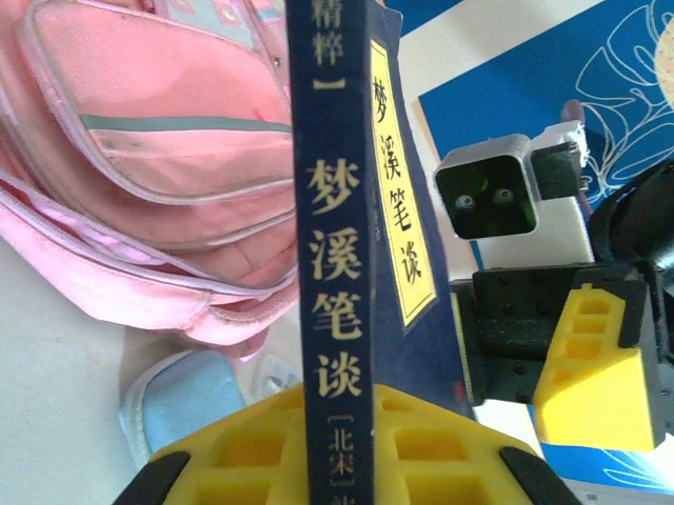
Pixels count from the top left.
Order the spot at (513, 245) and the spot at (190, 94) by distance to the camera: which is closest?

The spot at (513, 245).

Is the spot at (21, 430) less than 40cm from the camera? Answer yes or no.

Yes.

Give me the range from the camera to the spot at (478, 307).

20.8cm.

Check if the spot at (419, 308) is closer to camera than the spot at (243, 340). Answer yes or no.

Yes.

